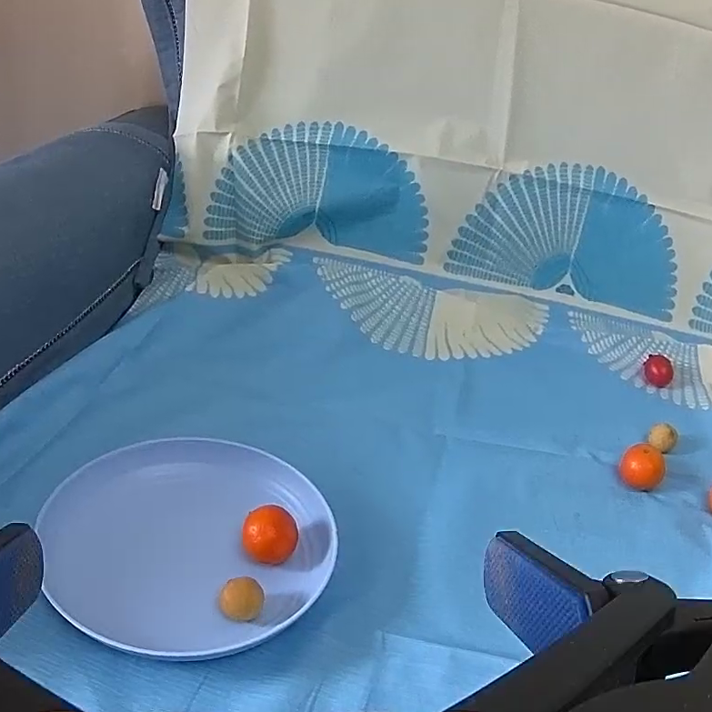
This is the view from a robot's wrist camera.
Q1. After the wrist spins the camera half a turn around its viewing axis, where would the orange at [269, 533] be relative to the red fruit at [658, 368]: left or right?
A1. right

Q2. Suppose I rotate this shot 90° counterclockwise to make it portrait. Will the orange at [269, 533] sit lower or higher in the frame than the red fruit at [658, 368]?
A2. lower

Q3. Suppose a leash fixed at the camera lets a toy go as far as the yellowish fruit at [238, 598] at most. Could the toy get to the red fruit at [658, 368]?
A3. no

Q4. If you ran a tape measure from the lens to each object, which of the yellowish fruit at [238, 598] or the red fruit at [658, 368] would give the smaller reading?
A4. the yellowish fruit

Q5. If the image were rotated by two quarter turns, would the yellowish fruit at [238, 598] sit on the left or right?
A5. right

